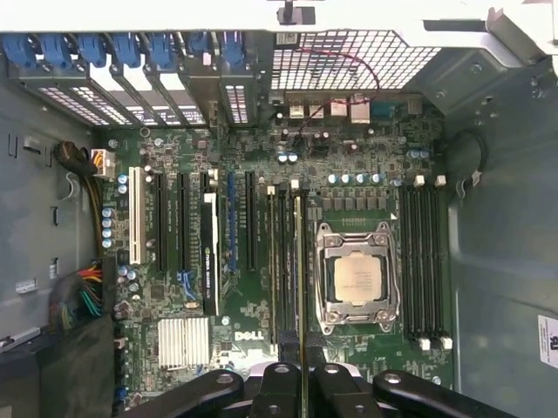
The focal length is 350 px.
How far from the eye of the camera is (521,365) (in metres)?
0.240

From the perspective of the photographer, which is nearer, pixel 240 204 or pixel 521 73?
pixel 521 73

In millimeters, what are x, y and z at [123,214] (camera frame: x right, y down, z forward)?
(-140, 0, 313)

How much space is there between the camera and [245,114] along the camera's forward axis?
287 mm

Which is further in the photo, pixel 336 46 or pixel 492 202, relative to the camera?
pixel 492 202

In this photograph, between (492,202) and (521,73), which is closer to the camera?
(521,73)

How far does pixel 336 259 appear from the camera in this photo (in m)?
0.315

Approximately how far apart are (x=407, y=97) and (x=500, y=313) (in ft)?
0.631

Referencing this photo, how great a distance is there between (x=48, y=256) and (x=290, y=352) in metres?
0.202

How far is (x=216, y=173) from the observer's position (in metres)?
0.250

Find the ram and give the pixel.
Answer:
(300,261)

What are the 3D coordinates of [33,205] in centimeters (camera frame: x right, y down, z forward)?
(-16.5, -0.6, 23.1)

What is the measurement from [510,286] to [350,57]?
0.202 m

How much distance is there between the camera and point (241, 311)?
31.6 centimetres

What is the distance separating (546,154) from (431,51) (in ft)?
0.320

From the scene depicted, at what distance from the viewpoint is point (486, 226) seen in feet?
0.915

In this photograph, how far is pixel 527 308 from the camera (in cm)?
23.4

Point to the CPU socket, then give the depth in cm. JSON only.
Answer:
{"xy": [358, 279], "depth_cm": 31.4}

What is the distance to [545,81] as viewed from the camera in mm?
207
